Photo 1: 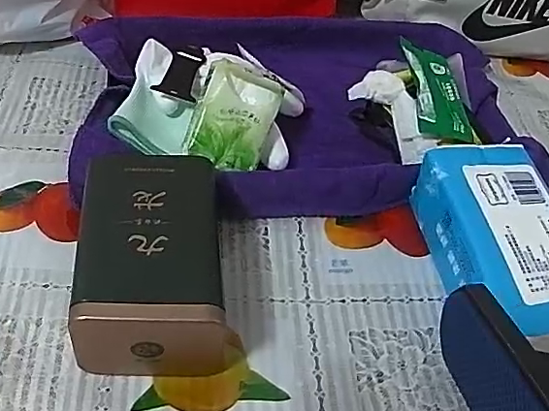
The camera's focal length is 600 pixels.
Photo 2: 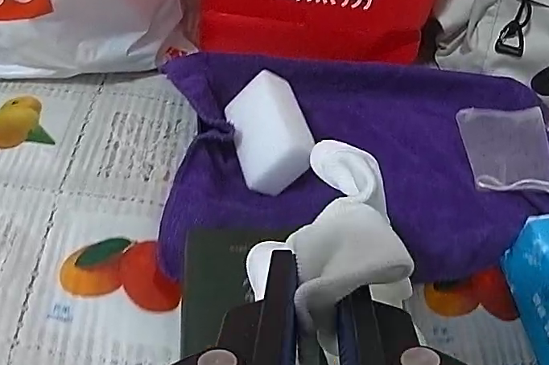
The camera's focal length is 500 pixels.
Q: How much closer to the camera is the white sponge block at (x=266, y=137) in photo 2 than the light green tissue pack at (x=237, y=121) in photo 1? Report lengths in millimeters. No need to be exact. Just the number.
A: 69
